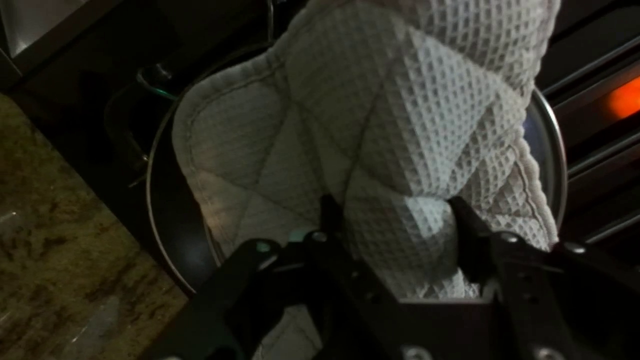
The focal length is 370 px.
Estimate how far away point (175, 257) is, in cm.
24.2
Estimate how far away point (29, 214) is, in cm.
33.9
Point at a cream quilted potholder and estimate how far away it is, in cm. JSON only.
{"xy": [370, 115], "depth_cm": 12.8}
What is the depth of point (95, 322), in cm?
37.9
